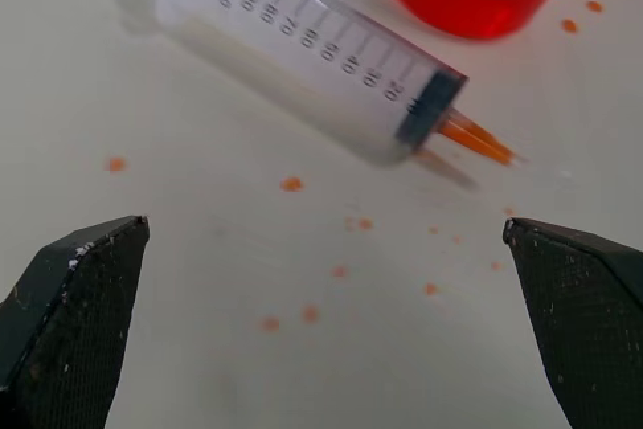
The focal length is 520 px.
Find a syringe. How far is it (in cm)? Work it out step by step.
Location: (306, 53)
Opposite edges: (285, 106), (349, 6)
Size in pixels = √((349 - 285)² + (106 - 6)²) = 119 px
Real size ≈ 4.6 cm
Depth = focal length × real size / size in pixels = 520 × 4.6 / 119 = 20.1 cm
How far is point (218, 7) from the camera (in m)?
0.21
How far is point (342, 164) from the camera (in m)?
0.19
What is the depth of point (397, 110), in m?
0.20
